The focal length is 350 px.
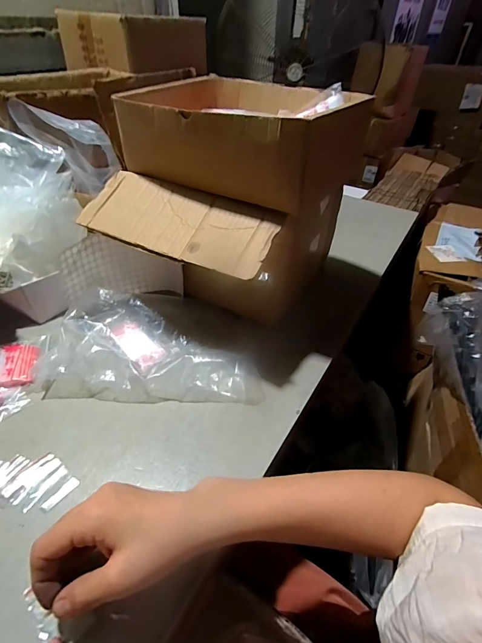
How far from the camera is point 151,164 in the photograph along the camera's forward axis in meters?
0.477

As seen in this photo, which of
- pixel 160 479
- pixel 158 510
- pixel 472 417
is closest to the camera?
pixel 158 510

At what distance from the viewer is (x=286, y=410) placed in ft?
1.447

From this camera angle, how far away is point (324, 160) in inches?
16.56

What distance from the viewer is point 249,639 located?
0.361 meters

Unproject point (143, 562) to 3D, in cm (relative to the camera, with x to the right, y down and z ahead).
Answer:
(-6.9, 17.0, 24.5)

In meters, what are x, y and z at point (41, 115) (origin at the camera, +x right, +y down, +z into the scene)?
(-0.305, -0.315, 0.529)

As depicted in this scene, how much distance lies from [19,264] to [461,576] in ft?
2.149

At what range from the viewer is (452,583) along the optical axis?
213 millimetres

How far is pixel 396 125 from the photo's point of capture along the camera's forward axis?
1982 millimetres

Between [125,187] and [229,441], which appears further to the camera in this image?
[125,187]

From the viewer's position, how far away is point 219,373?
46.9cm

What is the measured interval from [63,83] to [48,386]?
69.5cm

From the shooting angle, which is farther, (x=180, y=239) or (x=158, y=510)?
(x=180, y=239)

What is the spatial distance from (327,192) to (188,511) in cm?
43.1

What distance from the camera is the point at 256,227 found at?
42.5cm

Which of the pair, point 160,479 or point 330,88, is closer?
point 160,479

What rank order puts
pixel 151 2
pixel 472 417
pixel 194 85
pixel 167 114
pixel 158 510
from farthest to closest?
pixel 151 2 > pixel 194 85 > pixel 472 417 > pixel 167 114 > pixel 158 510

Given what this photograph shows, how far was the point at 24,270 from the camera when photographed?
54.6 centimetres

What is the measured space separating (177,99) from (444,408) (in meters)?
0.647

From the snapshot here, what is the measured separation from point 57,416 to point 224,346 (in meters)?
0.232

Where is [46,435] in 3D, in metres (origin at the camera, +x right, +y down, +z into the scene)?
(-0.227, 0.133, 0.405)

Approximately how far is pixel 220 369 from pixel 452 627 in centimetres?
33.0
